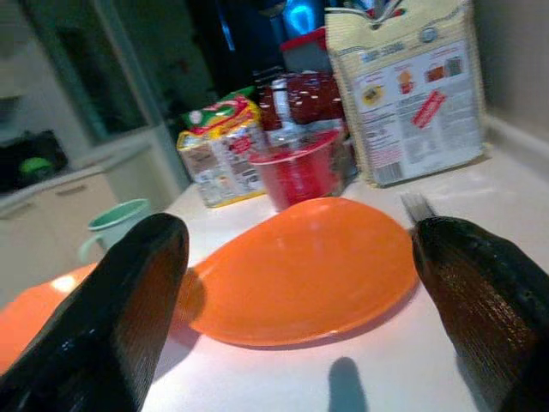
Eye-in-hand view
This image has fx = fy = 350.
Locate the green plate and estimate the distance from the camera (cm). I don't see any green plate in this image.
